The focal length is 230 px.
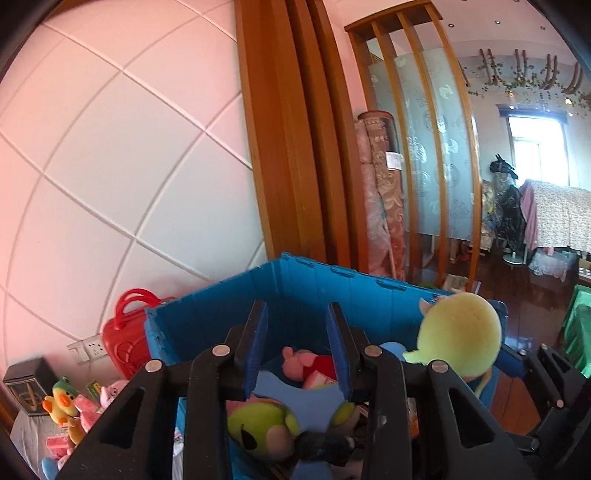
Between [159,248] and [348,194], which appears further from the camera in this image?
[348,194]

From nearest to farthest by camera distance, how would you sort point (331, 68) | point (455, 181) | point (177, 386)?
1. point (177, 386)
2. point (331, 68)
3. point (455, 181)

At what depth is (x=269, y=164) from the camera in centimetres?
69.6

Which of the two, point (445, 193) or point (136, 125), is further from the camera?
point (445, 193)

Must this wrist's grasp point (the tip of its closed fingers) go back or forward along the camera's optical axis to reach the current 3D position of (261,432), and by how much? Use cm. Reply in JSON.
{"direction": "forward", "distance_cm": 10.4}

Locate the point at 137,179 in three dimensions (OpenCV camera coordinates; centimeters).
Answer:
(-47.2, -21.1, 54.3)

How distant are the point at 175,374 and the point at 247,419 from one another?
10.50 inches

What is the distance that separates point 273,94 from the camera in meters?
0.65

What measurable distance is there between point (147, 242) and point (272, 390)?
0.58 meters

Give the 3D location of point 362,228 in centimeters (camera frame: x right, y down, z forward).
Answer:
(30.2, -9.3, 97.5)

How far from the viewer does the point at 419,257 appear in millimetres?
1323

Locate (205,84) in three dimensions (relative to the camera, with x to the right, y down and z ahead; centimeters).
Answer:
(-31.5, -58.5, 59.9)

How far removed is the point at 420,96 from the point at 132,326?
5.383 feet

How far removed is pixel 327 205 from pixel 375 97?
0.95m

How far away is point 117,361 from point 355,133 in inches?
46.67

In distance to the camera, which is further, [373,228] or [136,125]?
[373,228]

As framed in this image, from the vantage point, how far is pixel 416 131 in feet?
3.46

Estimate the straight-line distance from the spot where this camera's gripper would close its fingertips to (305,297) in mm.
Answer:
452

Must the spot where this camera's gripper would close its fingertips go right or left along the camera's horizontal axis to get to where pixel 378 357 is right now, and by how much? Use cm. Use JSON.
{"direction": "right", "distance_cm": 3.0}

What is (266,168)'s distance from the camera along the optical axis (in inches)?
27.26

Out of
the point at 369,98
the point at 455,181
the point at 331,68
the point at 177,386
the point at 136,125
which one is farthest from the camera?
the point at 369,98

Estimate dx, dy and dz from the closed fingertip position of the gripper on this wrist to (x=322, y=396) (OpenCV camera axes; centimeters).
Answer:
(3.8, 15.8, 12.3)

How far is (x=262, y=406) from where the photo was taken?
0.903ft

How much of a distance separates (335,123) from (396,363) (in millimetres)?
948

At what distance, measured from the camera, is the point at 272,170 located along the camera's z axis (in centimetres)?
70.6

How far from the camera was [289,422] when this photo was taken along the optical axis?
0.25m

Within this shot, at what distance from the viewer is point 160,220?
0.61 m
